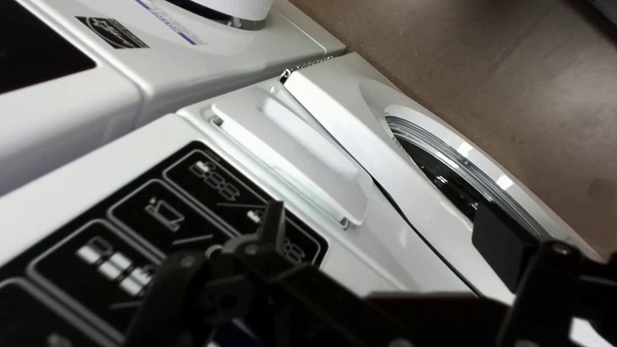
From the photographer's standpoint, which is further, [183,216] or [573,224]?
[573,224]

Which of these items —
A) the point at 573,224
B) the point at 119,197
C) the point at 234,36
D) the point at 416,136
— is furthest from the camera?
the point at 573,224

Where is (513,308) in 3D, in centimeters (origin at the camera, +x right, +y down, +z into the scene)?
(4.6, 3.0, 8.0)

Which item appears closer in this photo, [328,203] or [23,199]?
[23,199]

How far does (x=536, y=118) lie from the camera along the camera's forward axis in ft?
3.131

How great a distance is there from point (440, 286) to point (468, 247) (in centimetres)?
4.3

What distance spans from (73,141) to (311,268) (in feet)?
0.539

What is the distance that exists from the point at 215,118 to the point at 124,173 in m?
0.095

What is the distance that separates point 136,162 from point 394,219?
224 millimetres

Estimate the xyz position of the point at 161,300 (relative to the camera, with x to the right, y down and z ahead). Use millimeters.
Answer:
(-39, 32, 91)

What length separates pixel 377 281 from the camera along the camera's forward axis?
24.8 cm

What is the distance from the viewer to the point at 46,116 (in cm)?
18.4

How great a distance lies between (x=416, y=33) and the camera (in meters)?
0.959

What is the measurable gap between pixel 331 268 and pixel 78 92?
18.6cm

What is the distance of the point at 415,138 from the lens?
0.642 m

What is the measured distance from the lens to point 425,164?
659 millimetres

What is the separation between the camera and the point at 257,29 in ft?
1.752

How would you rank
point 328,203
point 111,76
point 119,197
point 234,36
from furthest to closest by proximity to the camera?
point 234,36, point 328,203, point 111,76, point 119,197

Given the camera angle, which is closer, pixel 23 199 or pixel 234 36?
pixel 23 199

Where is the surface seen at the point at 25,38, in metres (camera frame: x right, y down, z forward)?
(-0.171, -0.081, 0.211)

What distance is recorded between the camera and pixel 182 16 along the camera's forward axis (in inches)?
15.94

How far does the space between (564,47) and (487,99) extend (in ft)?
0.671

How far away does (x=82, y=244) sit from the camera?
155 mm
